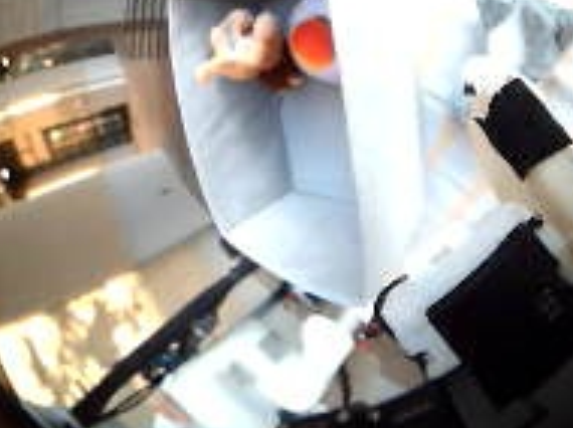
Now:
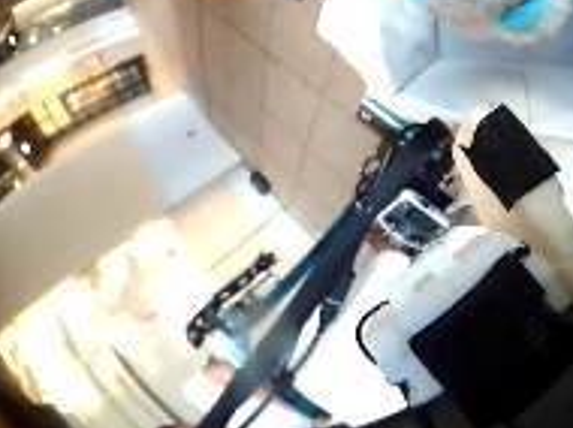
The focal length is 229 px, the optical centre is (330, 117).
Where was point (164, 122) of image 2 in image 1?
[140, 175]
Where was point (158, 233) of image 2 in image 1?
[127, 285]
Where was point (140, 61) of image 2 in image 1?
[123, 110]
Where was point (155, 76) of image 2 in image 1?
[136, 128]
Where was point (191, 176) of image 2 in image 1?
[162, 233]
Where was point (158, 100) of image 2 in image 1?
[137, 153]
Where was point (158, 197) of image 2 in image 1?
[129, 249]
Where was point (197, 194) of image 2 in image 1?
[167, 252]
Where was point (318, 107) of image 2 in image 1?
hidden
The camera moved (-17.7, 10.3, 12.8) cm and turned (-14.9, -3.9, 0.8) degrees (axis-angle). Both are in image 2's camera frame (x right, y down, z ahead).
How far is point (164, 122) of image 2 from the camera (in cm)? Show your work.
In image 1: (140, 175)
Lens distortion: too large to triangulate
Depth by eye ≈ 334.1 cm
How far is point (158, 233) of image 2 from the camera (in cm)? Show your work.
In image 1: (127, 285)
Lens distortion: too large to triangulate
Depth by eye ≈ 232.8 cm
